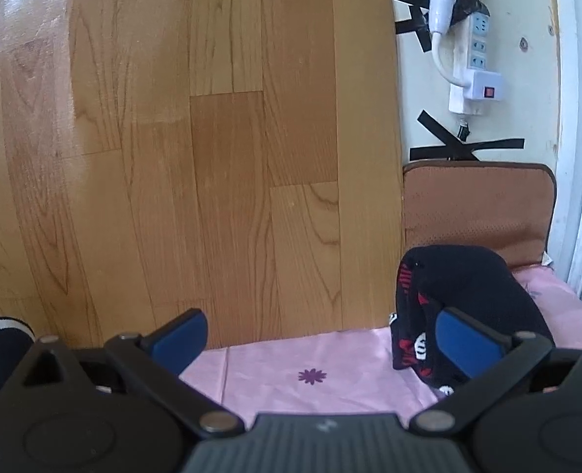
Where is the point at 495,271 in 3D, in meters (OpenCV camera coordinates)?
(0.252, 0.046, 0.403)

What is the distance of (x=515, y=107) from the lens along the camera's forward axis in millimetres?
481

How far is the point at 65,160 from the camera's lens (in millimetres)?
377

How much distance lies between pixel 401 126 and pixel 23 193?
506 millimetres

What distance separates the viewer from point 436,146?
0.472 meters

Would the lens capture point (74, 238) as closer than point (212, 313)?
Yes

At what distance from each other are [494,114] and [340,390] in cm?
45.3

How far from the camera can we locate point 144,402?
0.064 m

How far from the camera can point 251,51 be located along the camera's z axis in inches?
15.14

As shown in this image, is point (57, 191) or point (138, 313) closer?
point (57, 191)

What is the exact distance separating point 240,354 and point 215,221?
0.587ft

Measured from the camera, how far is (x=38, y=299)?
425 mm

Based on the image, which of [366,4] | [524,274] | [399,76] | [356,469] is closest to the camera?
[356,469]

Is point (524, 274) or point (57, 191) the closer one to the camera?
point (57, 191)

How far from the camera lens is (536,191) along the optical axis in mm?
523

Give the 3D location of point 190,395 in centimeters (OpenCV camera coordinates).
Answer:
(-2.2, 3.3, 7.0)

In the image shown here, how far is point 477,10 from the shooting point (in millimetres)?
370

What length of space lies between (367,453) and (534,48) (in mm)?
660

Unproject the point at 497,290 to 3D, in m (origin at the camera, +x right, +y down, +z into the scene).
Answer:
(0.245, 0.067, 0.388)

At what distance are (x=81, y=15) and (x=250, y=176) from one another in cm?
29.7

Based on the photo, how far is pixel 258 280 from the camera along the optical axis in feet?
1.560

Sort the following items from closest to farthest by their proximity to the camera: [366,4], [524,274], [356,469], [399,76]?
[356,469], [366,4], [399,76], [524,274]

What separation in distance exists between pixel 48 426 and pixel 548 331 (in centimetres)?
45.0
